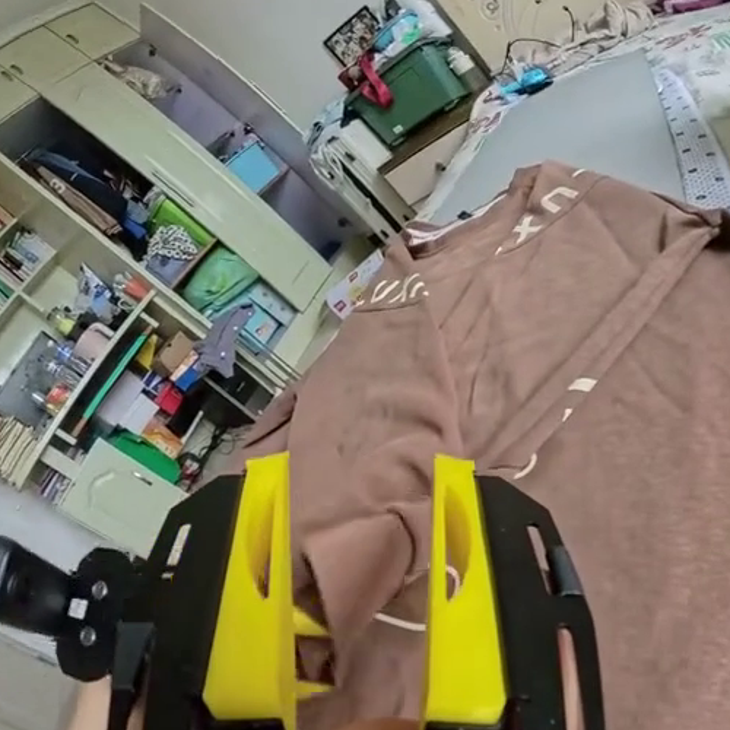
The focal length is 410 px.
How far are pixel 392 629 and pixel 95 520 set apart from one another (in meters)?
2.232

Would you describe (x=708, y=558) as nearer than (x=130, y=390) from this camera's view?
Yes

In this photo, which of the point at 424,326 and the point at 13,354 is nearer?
the point at 424,326

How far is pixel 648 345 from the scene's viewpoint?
0.827ft

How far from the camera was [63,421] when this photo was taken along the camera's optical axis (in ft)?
6.094

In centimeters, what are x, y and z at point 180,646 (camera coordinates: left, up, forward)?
(3.4, -4.8, 5.6)

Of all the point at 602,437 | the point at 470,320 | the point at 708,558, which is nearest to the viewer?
the point at 708,558

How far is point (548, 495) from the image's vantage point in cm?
22.8

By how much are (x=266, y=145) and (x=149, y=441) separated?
2.245 metres

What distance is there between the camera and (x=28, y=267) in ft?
7.138

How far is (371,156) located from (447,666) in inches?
94.77

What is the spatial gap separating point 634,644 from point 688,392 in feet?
0.505

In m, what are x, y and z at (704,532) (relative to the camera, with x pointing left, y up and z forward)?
(-0.170, -0.071, 0.149)

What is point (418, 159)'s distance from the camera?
1.921m

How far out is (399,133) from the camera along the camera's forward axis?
6.907 feet

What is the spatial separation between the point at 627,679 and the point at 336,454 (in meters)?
0.326

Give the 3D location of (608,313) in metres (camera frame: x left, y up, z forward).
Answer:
(-0.191, 0.049, 0.297)

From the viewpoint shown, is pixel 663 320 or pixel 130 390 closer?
pixel 663 320

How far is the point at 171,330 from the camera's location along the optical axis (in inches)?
94.55

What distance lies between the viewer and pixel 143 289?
222.5cm

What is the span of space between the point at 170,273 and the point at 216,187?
67.9 centimetres

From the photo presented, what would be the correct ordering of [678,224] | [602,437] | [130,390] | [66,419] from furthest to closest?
[130,390], [66,419], [678,224], [602,437]

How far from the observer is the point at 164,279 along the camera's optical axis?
2.315 metres
